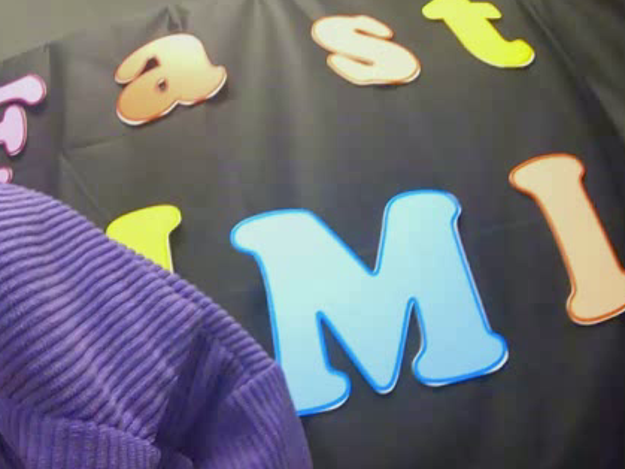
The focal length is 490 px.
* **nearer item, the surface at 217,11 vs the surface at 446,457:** the surface at 446,457
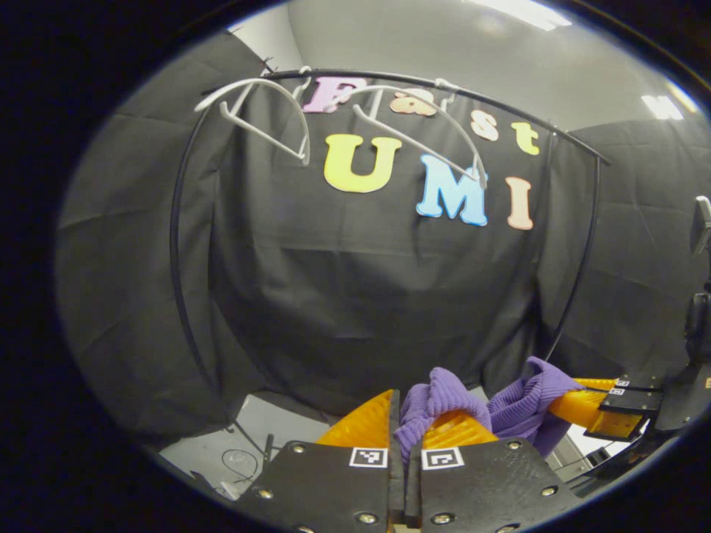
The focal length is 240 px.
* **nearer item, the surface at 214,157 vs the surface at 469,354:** the surface at 214,157
